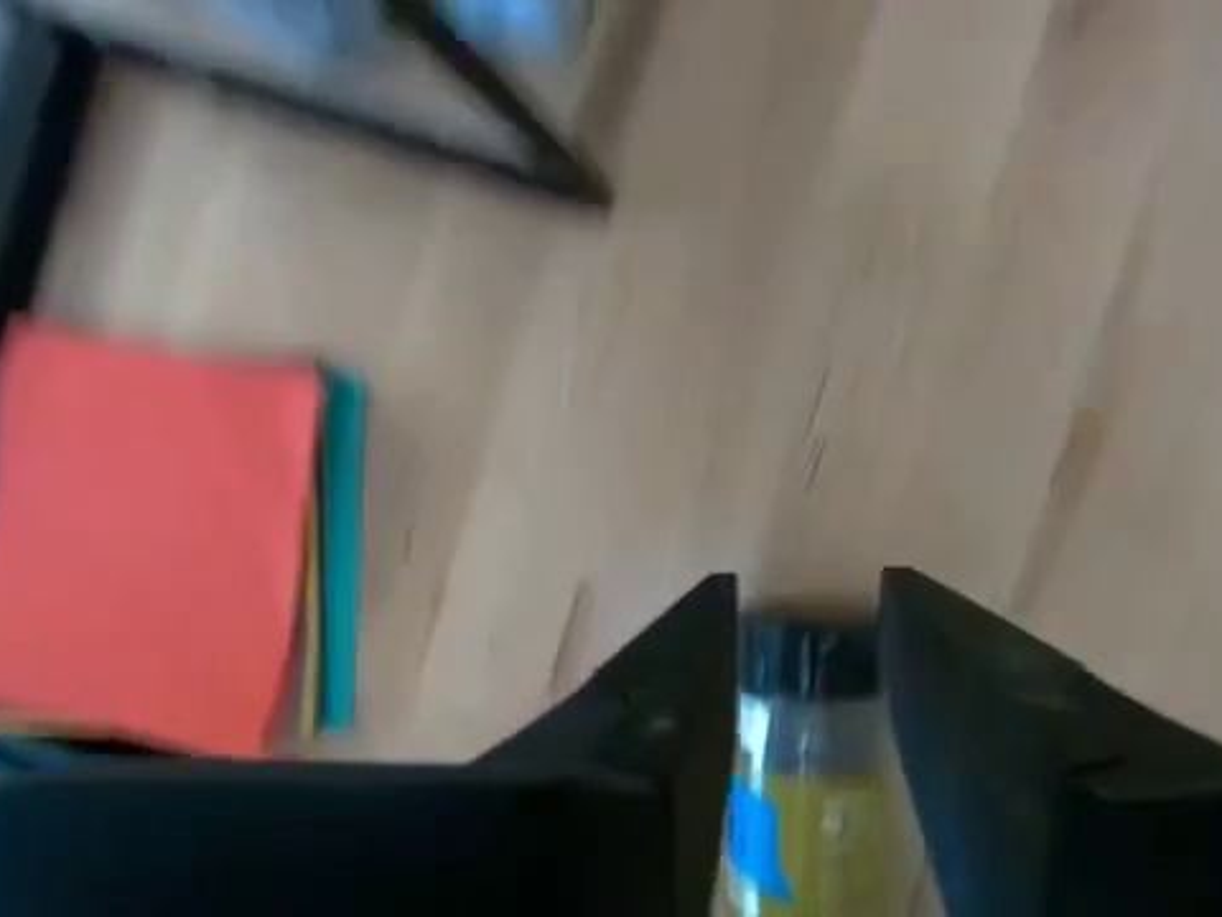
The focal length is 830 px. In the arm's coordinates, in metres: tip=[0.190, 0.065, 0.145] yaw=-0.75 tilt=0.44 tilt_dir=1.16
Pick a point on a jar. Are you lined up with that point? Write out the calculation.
Jar: at (795, 762)
Where the gripper would land: (835, 557)
Error right in the picture ≈ -0.010 m
Error up in the picture ≈ -0.052 m
Picture right, in the arm's axes = (cos(yaw), sin(yaw)) = (cos(-0.75), sin(-0.75)) = (0.732, -0.682)
Picture up, in the arm's axes = (-sin(yaw), cos(yaw)) = (0.682, 0.732)
Move = error right * picture right + error up * picture up = -0.010 * (0.732, -0.682) + (-0.052) * (0.682, 0.732) = (-0.043, -0.031) m
Goal = tip + move = (0.190, 0.065) + (-0.043, -0.031) = (0.147, 0.034) m
Length of the move = sqrt((-0.043)^2 + (-0.031)^2) = 0.053 m
Lined up (within 0.02 m)? 0.053 >= 0.02, so no
